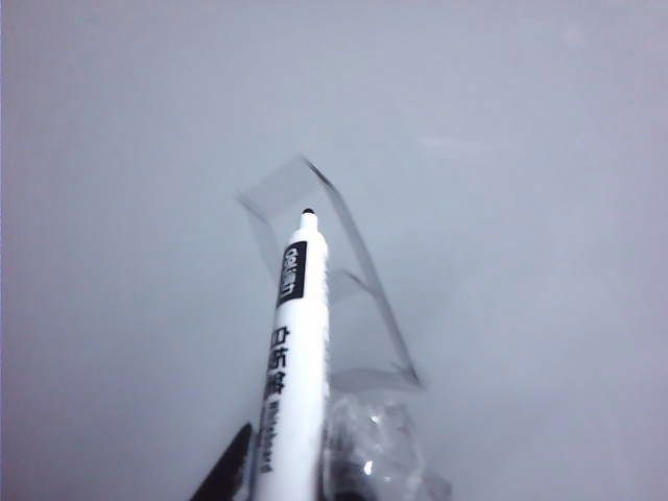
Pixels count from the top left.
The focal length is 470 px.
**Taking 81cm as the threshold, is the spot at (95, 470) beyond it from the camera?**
no

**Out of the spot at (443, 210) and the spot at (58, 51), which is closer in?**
spot at (443, 210)

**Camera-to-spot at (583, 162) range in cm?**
21.0

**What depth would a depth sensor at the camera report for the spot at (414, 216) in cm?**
24.7

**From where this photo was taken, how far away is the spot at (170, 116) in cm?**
28.1

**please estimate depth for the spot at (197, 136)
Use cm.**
27.7

